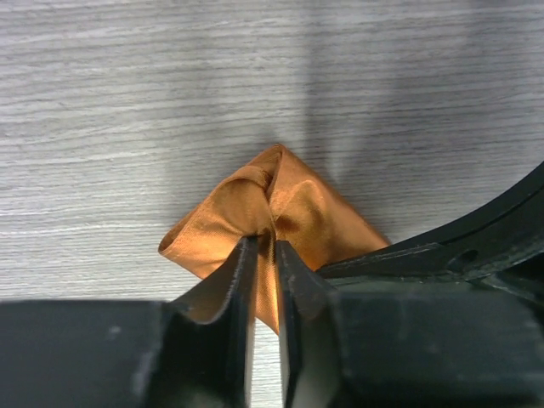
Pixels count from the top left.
- distance from camera to the table at pixel (x=127, y=102)?
- That's 0.145 m.
- Please report the distance between the lens and the napkin at pixel (x=302, y=212).
- Approximately 0.147 m.
- How far away from the viewer does point (x=232, y=382) sit?
- Maybe 0.066 m.
- How much distance lies between the table at pixel (x=127, y=102) and the napkin at pixel (x=302, y=212), point to point?
- ~0.090 m
